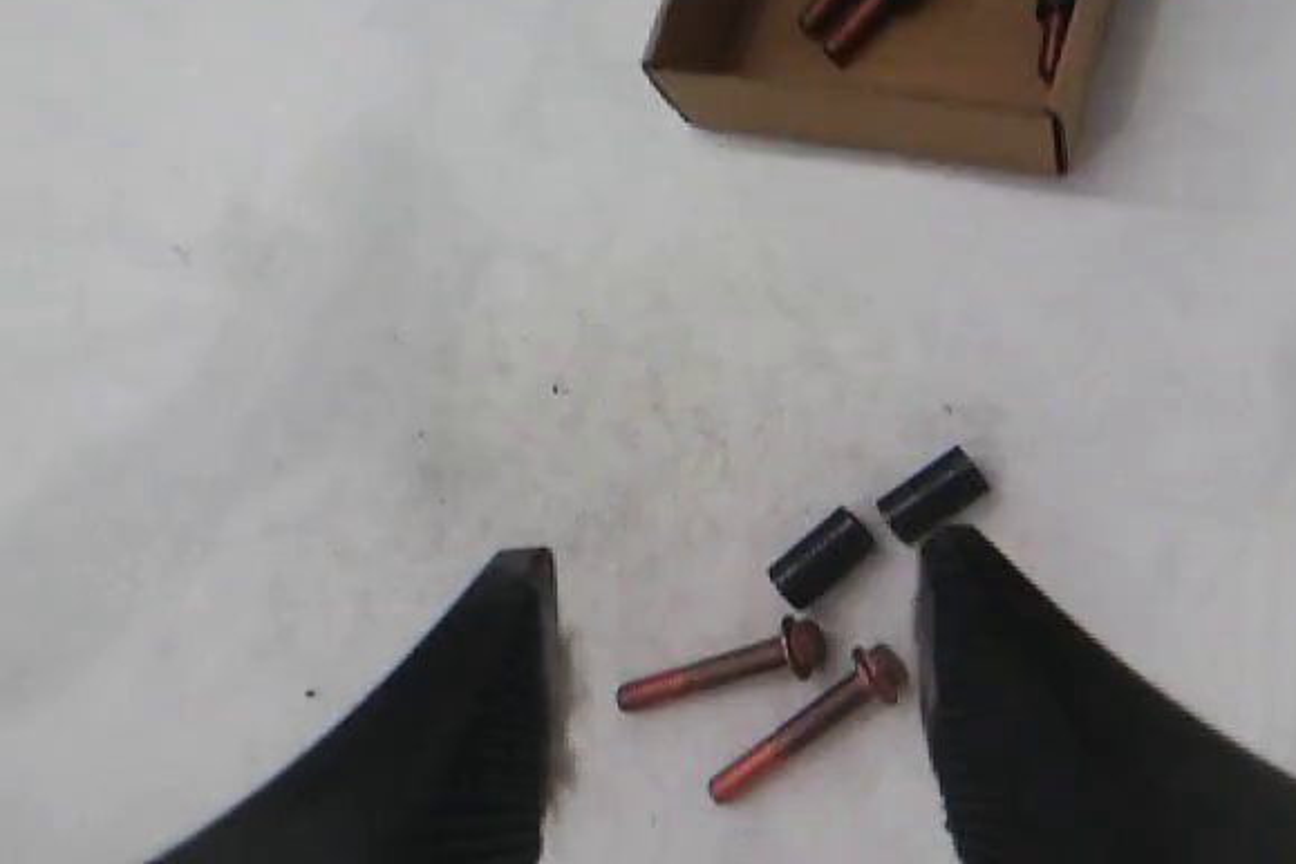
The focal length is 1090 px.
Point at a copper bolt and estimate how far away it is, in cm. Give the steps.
Pixel: (878, 674)
Opposite edges: (744, 793), (896, 657)
Span in pixels = sqrt((896 - 744)^2 + (793 - 657)^2) = 204 px
True span: about 6.5 cm
Depth = focal length * true span / span in pixels = 1090 * 6.5 / 204 = 34.7 cm
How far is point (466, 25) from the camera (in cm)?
47.5
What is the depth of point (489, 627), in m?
0.103
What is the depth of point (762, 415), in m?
0.382
